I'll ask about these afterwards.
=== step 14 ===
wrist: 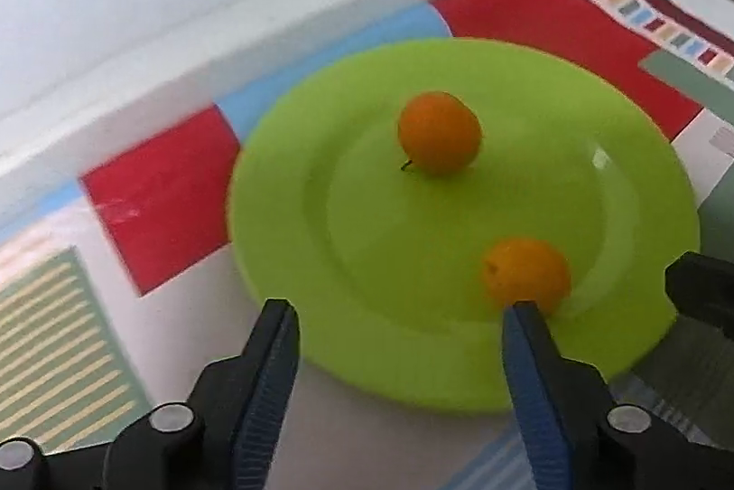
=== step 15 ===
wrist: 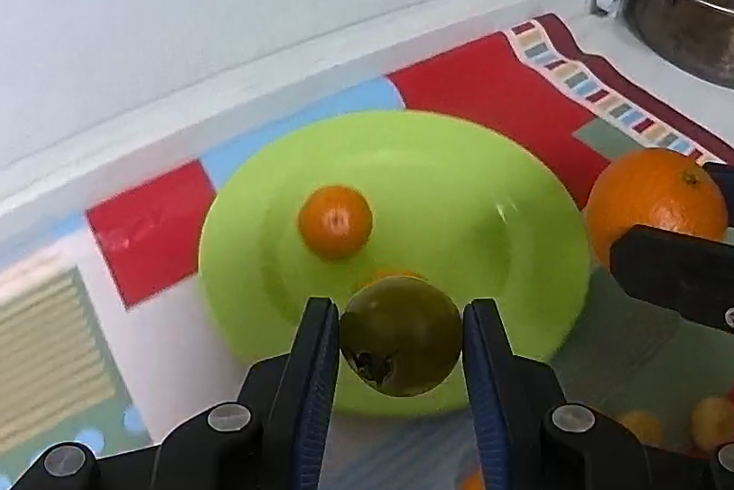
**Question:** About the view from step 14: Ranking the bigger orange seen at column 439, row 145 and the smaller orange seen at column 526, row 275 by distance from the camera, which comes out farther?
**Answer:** the bigger orange

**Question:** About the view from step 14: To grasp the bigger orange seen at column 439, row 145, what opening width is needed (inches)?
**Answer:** 1.5 inches

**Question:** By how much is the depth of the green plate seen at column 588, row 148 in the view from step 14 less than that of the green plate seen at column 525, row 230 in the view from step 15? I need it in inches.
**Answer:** 1.6 inches

